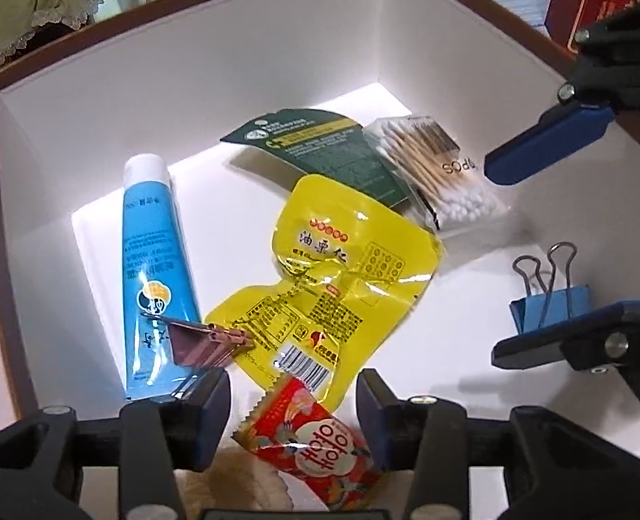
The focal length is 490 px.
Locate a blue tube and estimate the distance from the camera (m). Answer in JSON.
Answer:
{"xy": [157, 263], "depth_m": 0.245}

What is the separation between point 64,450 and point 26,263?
11.5cm

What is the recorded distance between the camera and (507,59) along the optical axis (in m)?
0.218

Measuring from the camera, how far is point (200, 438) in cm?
10.4

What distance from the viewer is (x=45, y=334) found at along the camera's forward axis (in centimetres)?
15.2

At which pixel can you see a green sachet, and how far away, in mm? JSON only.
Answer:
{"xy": [323, 146], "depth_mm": 275}

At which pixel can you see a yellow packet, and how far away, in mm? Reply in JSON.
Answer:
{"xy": [336, 276], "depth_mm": 234}

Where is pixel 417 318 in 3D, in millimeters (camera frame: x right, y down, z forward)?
(50, 30, 247)

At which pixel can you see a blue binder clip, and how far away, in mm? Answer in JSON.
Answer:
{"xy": [551, 302], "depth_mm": 232}

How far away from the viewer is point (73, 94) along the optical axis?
225 millimetres

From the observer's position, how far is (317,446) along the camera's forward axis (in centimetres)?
19.7

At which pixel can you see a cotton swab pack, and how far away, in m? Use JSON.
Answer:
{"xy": [441, 172], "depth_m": 0.254}

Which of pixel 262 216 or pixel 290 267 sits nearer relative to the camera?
pixel 290 267

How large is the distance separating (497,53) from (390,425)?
0.198m

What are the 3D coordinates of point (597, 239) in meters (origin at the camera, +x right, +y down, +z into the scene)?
(0.141, -0.010, 0.218)

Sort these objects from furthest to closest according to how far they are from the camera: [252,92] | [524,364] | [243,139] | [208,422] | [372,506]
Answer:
[252,92] > [243,139] > [372,506] > [524,364] > [208,422]

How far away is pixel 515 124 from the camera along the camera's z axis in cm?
23.8

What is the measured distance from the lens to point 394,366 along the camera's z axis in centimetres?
23.4

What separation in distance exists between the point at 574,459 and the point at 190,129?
0.903 feet

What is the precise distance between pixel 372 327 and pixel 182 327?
90 mm

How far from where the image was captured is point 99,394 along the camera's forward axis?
0.602ft

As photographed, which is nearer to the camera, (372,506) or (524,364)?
(524,364)

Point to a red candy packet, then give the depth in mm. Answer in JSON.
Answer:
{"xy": [314, 449], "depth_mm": 196}
